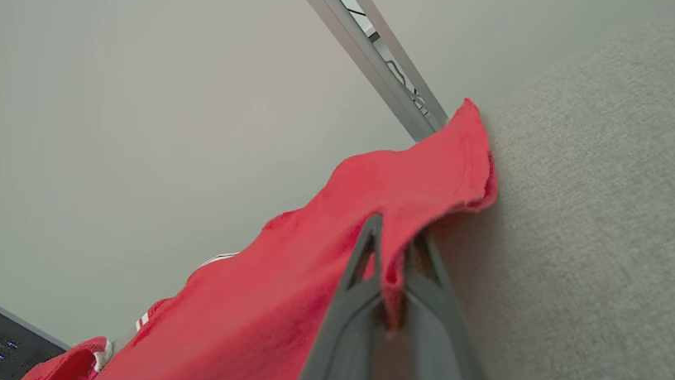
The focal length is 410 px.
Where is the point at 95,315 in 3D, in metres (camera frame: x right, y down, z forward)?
(-0.531, 0.276, 0.963)

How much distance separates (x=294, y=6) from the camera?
570mm

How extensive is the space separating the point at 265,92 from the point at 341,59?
12.9 cm

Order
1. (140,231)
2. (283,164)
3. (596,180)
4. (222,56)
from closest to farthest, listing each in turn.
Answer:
(596,180), (222,56), (283,164), (140,231)

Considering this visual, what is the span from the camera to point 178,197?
764 millimetres

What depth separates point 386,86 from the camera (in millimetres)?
615

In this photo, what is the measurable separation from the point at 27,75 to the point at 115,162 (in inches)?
6.84

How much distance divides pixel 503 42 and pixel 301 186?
39.8 centimetres

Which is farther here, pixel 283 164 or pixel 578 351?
pixel 283 164

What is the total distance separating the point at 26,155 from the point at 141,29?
0.331 meters

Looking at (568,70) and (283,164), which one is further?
(283,164)

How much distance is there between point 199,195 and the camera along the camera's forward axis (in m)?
0.757

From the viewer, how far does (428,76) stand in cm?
60.2

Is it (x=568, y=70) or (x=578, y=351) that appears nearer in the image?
(x=578, y=351)

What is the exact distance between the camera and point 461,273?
0.198m

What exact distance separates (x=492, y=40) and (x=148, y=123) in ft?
1.795

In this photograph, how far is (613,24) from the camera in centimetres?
52.0

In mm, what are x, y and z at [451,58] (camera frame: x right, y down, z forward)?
(166, -194, 583)

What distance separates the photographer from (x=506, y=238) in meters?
0.195

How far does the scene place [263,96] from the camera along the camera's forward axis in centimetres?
64.4

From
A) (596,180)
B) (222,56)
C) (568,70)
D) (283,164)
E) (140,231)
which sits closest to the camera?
(596,180)

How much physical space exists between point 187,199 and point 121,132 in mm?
152

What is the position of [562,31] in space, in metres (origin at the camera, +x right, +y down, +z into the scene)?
(0.316, -0.225, 0.538)
